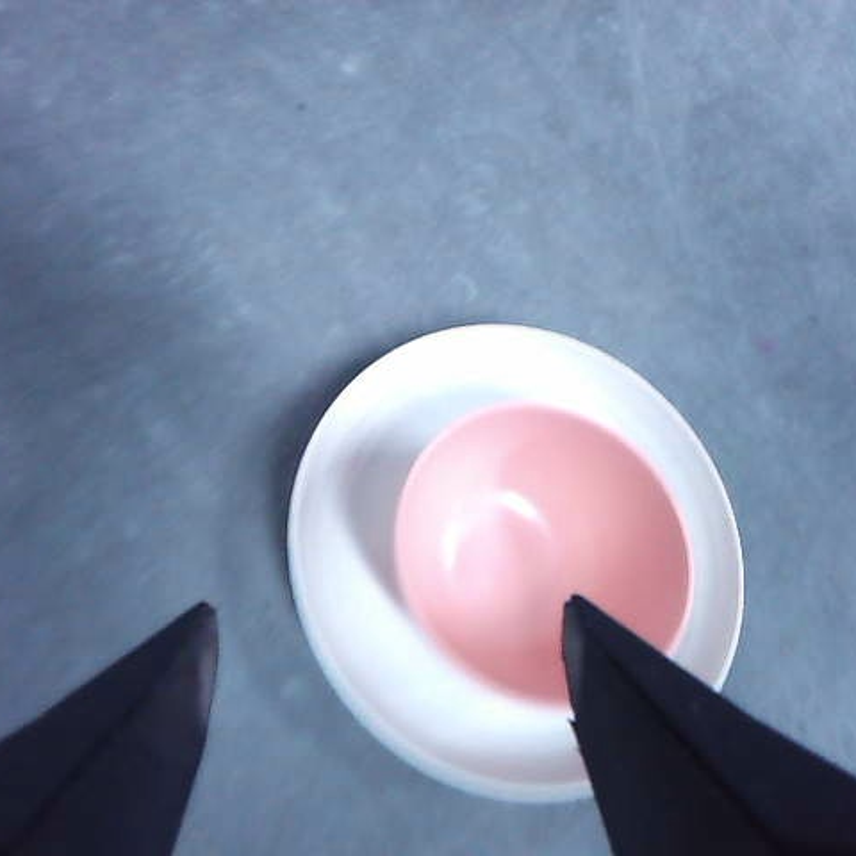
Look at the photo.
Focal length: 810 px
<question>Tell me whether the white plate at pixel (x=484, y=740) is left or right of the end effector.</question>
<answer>right</answer>
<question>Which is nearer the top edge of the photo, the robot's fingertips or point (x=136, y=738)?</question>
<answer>the robot's fingertips</answer>
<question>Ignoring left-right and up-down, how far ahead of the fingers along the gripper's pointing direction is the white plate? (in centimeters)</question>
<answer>15.9 cm</answer>
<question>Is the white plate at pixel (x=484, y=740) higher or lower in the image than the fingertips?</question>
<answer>lower</answer>
